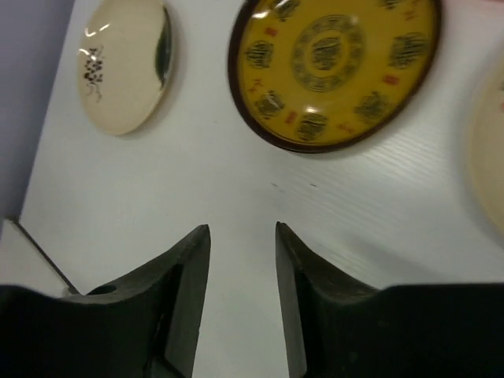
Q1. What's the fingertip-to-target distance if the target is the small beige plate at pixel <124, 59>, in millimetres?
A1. 278 millimetres

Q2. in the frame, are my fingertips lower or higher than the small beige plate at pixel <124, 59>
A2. lower

